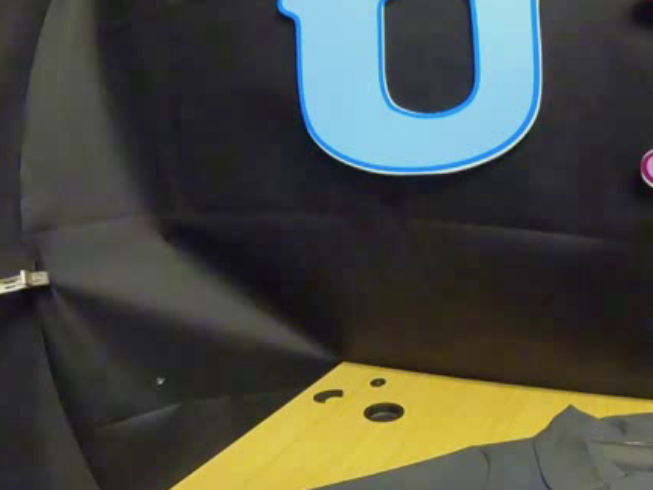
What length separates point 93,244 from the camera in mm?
766

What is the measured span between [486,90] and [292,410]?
1.717ft

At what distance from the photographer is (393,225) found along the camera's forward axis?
2.018ft

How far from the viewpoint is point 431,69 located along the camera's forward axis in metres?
0.530

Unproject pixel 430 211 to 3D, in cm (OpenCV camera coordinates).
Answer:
(12.2, -4.7, 58.5)

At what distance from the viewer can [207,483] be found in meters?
0.490

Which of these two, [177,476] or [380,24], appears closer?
[380,24]

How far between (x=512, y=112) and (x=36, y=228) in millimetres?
718

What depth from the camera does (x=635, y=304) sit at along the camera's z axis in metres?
0.486

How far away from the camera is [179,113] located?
2.383ft

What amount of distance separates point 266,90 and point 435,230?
31.3 cm

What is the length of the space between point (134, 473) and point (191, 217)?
19.57 inches

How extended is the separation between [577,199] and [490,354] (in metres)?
0.260

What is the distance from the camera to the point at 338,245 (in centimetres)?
66.6

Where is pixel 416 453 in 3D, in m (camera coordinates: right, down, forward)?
(0.093, 0.261, 0.498)

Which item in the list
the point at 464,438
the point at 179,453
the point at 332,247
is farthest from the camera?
the point at 179,453

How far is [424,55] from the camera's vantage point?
1.741 ft

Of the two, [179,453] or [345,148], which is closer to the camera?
[345,148]

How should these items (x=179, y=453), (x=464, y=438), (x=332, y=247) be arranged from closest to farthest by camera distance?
(x=464, y=438)
(x=332, y=247)
(x=179, y=453)

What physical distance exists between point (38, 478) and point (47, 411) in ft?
0.417

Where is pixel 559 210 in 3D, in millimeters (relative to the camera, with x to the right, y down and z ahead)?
(251, -52, 504)

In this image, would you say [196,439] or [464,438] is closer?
[464,438]

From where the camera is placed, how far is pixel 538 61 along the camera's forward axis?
1.538ft
